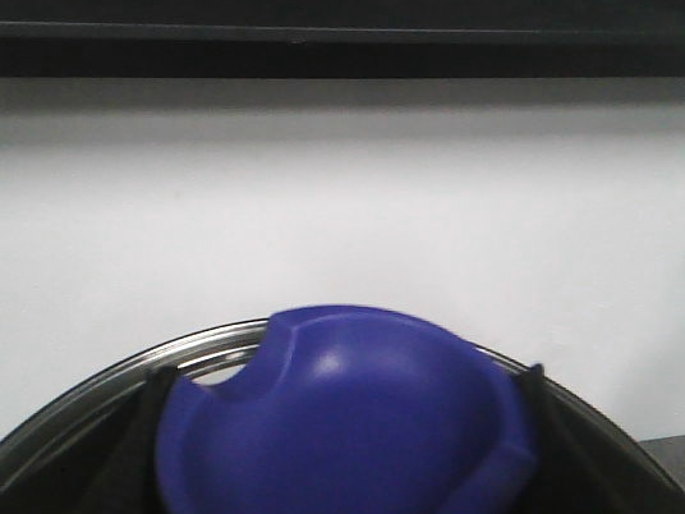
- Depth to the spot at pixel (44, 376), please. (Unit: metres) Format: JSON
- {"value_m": 0.388}
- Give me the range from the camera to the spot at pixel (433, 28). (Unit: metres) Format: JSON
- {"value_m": 0.290}
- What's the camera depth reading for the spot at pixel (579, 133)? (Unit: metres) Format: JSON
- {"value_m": 0.398}
